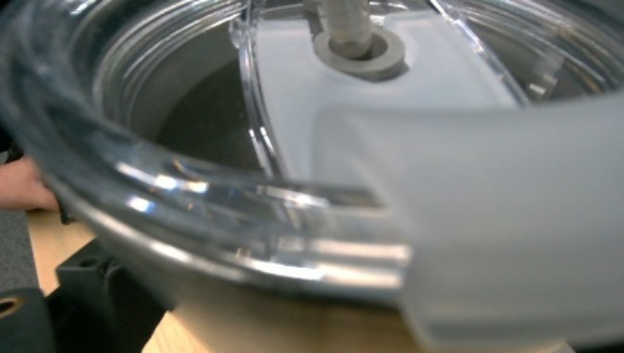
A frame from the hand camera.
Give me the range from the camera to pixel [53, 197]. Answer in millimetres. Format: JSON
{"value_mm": 388}
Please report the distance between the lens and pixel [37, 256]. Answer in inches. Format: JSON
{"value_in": 15}
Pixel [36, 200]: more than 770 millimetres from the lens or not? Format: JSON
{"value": false}
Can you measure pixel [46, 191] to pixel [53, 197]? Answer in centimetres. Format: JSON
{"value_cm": 1}
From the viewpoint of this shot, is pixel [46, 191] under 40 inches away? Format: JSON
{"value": true}
